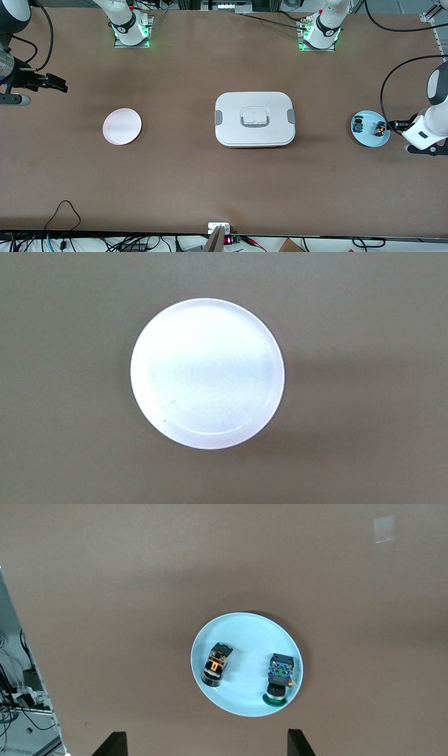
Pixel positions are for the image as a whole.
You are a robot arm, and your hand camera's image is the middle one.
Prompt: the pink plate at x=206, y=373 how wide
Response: 18.7 cm

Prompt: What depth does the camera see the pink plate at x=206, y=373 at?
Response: 52.1 cm

